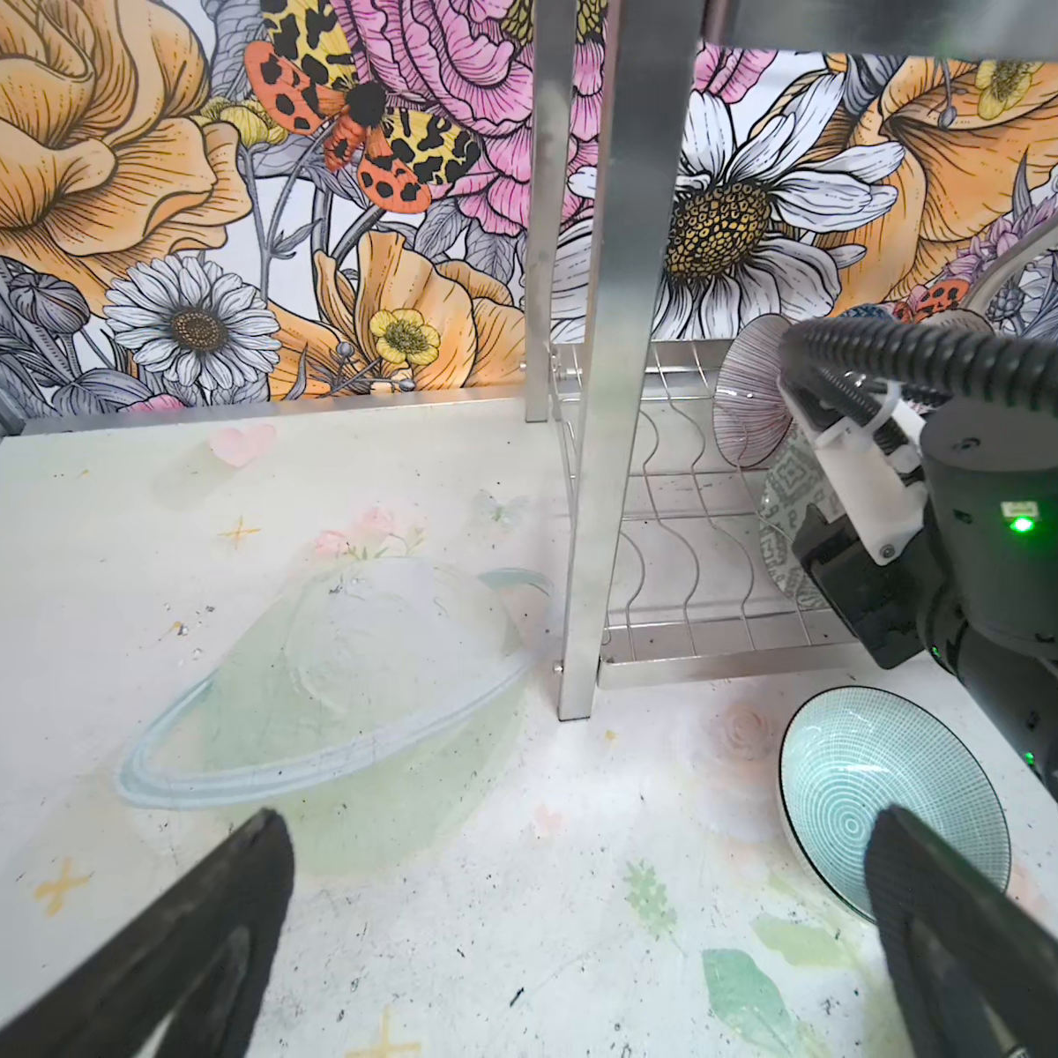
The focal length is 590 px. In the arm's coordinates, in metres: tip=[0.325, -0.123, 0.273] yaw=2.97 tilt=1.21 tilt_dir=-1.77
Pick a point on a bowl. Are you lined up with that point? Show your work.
Bowl: at (872, 755)
Where the gripper would land if it went straight down: (544, 1018)
Gap right in the picture: about 0.187 m
Gap up in the picture: about 0.109 m
Picture right, in the arm's axes = (cos(yaw), sin(yaw)) = (cos(2.97), sin(2.97)) = (-0.985, 0.171)
Picture up, in the arm's axes = (-sin(yaw), cos(yaw)) = (-0.171, -0.985)
Move = gap right * picture right + gap up * picture up = 0.187 * (-0.985, 0.171) + 0.109 * (-0.171, -0.985) = (-0.203, -0.075) m
Target = tip + move = (0.325, -0.123) + (-0.203, -0.075) = (0.122, -0.198) m
Distance to move = sqrt((-0.203)^2 + (-0.075)^2) = 0.216 m
Lined up (within 0.02 m)? 0.216 >= 0.02, so no
